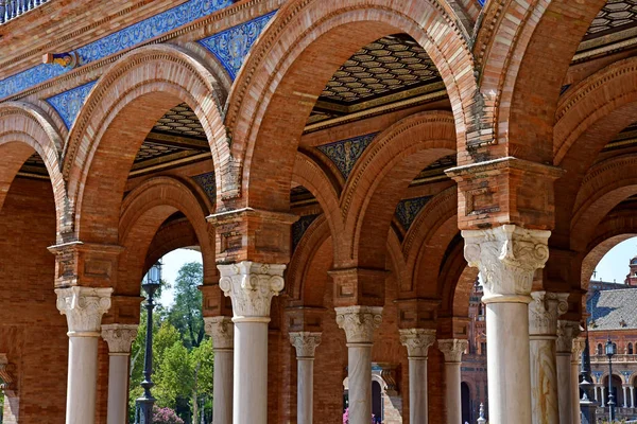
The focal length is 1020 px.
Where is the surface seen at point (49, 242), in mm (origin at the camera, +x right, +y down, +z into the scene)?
(-4299, 483, 16359)

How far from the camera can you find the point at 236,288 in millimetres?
9156

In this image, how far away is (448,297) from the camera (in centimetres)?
1766

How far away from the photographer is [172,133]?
14320mm

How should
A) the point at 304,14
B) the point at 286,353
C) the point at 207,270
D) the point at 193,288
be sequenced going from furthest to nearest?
the point at 193,288 → the point at 286,353 → the point at 207,270 → the point at 304,14

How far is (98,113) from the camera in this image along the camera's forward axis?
35.9 ft

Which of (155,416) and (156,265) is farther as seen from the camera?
(155,416)

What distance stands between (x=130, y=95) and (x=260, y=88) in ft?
6.72

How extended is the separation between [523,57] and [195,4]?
4.18 m

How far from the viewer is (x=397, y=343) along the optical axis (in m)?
20.2

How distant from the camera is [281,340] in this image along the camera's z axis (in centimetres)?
1867

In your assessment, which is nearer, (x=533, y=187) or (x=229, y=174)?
(x=533, y=187)

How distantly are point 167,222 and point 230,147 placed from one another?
33.5ft

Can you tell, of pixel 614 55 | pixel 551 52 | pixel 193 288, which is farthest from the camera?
pixel 193 288

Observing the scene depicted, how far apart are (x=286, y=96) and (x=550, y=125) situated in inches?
106

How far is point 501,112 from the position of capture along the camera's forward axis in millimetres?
6973

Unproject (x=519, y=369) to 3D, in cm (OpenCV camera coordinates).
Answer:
(133, 104, 677)

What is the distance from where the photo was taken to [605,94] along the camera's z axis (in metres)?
10.1

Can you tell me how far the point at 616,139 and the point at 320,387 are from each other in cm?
826

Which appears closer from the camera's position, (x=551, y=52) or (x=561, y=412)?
(x=551, y=52)

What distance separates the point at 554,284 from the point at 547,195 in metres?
3.69

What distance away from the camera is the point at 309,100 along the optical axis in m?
9.15

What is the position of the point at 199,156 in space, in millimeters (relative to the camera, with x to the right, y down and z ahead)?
(-1765, -824, 15133)
